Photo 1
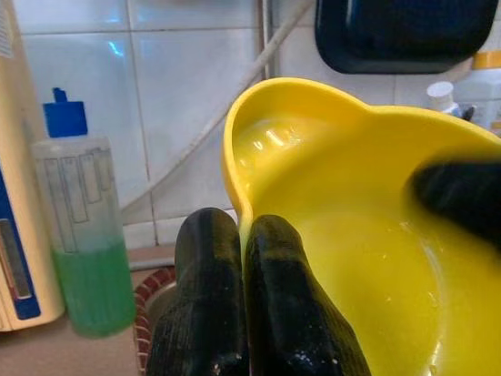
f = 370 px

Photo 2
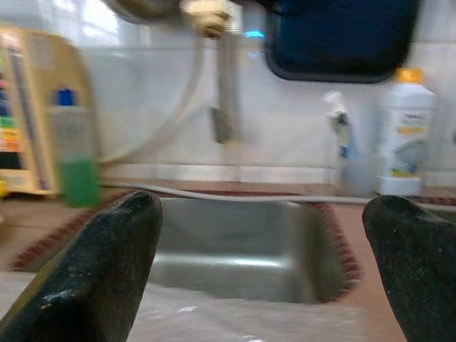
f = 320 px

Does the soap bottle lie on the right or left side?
Left
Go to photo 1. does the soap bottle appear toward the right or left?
Left
